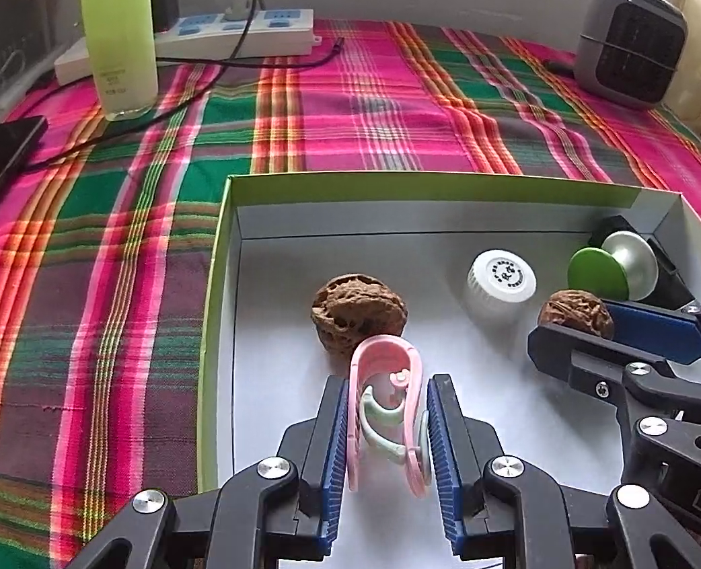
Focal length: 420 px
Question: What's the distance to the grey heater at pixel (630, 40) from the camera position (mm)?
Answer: 282 mm

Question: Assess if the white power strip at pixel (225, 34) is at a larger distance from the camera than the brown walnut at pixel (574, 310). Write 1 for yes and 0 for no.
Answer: 1

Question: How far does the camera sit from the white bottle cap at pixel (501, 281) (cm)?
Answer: 14.9 cm

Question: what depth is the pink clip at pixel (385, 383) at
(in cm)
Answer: 12.4 cm

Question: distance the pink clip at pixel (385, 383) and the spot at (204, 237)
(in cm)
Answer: 10.7 cm

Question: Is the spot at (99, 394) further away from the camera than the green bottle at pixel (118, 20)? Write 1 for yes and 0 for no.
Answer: 0

